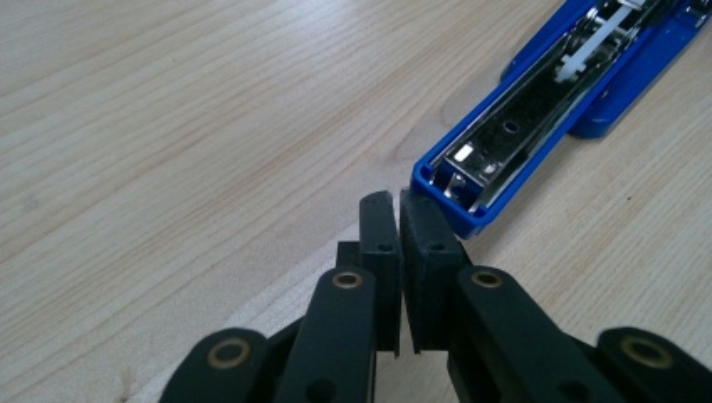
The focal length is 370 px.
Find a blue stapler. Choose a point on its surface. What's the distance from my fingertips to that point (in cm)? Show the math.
Where the fingertips would meet: at (387, 225), depth ~ 11.4 cm
Blue stapler: at (603, 46), depth ~ 12.8 cm
Ahead = object depth - fingertip depth = 12.8 - 11.4 = 1.4 cm
Right of the fingertips ~ 7.8 cm
Down from the fingertips ~ -6.3 cm
Total distance = sqrt(ahead**2 + right**2 + down**2) = sqrt(1.4**2 + 7.8**2 + (-6.3)**2) = 10.1 cm
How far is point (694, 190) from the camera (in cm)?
13.9
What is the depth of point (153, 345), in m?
0.111
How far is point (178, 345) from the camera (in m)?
0.111
